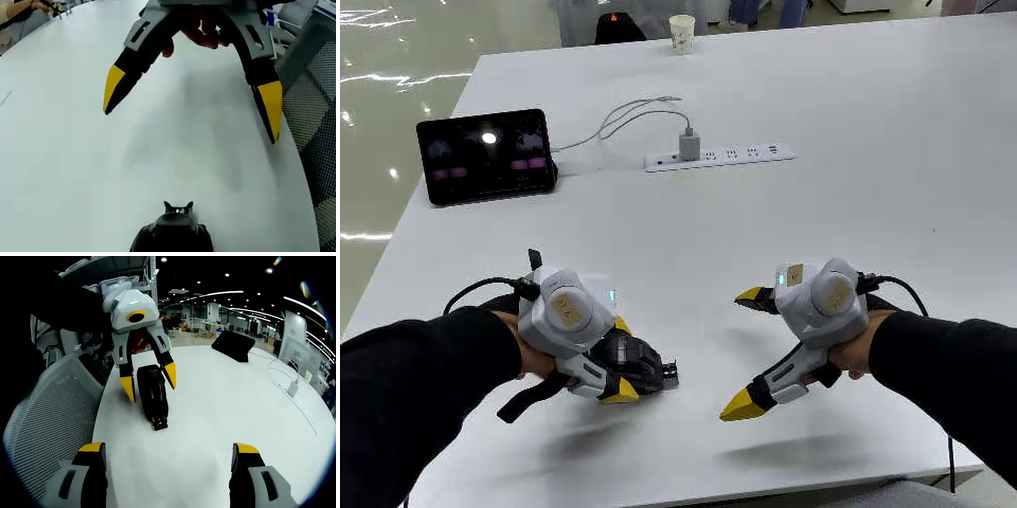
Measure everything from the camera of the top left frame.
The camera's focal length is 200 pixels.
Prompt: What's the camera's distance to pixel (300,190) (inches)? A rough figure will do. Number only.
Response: 7

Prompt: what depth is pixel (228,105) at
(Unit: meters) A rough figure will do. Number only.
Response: 0.26

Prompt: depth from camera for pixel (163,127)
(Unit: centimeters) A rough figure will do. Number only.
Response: 25

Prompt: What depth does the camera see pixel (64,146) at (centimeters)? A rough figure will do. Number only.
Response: 24

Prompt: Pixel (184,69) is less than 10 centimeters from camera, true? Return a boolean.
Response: false

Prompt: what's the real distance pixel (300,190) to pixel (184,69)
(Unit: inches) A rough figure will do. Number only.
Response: 10

